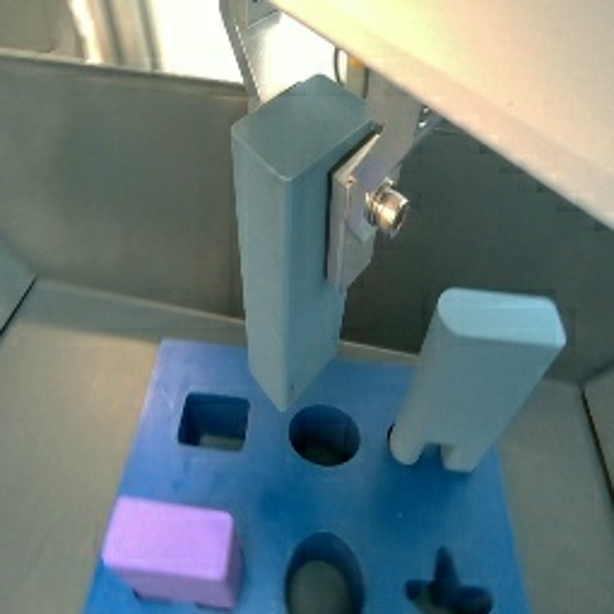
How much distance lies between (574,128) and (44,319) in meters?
0.393

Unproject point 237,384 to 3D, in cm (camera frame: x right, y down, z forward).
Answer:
(-4.8, 3.9, 25.4)

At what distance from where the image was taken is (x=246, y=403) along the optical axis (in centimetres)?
25.2

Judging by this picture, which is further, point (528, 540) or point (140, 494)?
point (528, 540)

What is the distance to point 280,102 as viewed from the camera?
0.125 metres

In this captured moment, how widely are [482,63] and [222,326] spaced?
0.973 feet

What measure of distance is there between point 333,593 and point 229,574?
0.330ft

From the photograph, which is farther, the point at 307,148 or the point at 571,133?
the point at 307,148

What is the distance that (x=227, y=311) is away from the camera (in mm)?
341

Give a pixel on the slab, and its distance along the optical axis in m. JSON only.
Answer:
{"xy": [292, 241], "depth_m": 0.123}

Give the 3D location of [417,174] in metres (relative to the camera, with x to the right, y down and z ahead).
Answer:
(0.078, -0.070, 0.267)

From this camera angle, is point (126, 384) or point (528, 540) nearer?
point (528, 540)

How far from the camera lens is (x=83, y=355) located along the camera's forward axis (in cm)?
31.7

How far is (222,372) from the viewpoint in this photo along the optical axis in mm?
258

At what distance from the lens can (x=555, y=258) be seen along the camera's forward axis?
0.274m

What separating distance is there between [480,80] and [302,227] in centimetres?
6.6

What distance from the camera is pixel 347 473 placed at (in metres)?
0.228

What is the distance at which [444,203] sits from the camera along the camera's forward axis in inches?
10.67
